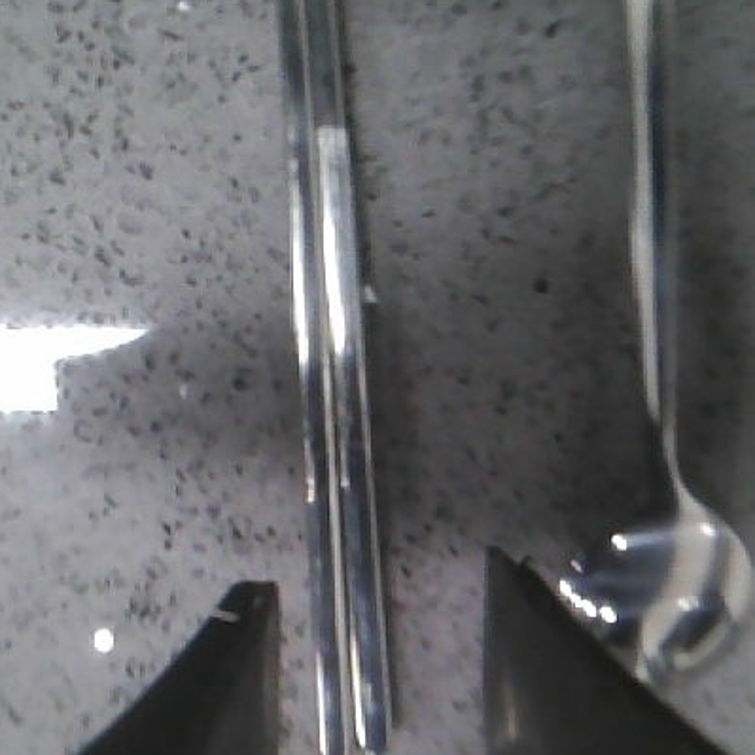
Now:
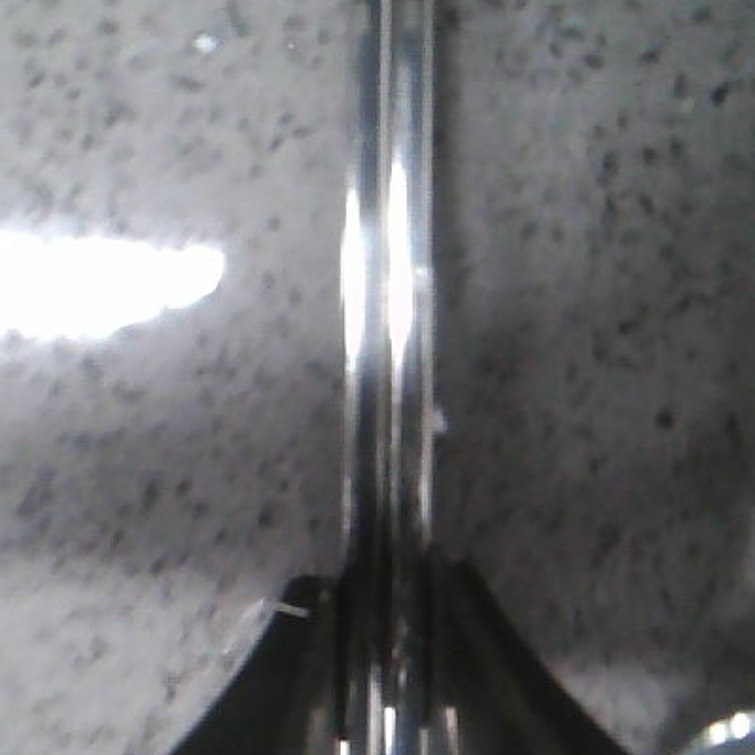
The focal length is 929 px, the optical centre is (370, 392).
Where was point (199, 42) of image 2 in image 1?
[179, 5]
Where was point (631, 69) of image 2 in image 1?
[485, 14]
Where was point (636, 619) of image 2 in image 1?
[538, 457]
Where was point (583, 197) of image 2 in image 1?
[462, 110]
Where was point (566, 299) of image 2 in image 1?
[457, 191]
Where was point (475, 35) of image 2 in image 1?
out of view
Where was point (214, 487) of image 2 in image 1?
[198, 353]
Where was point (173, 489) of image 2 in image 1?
[165, 355]
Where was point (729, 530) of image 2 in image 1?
[602, 376]
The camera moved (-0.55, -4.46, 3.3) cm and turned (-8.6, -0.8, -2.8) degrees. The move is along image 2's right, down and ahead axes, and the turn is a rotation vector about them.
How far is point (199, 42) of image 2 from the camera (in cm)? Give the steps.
In image 1: (179, 5)
Lens distortion: small
With the camera's turn undone = (179, 5) rotated by (8.6, 0.8, 2.8) degrees = (202, -179)
Disparity in y = -179 - 42 = -221 px
Pixels from centre = -179 - 392 = -571 px
Depth = (focal length × move down - pixels from centre × move ahead) / disparity = (929 × (-4.46) - (-571) × 3.3) / (-221) = (-4143.34 - (-1884.3)) / (-221) = -2259.04 / (-221) = 10.2 cm
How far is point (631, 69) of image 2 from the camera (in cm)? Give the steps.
In image 1: (485, 14)
Lens distortion: small
With the camera's turn undone = (485, 14) rotated by (8.6, 0.8, 2.8) degrees = (531, -154)
Disparity in y = -154 - 69 = -223 px
Pixels from centre = -154 - 392 = -546 px
Depth = (focal length × move down - pixels from centre × move ahead) / disparity = (929 × (-4.46) - (-546) × 3.3) / (-223) = (-4143.34 - (-1801.8)) / (-223) = -2341.54 / (-223) = 10.5 cm
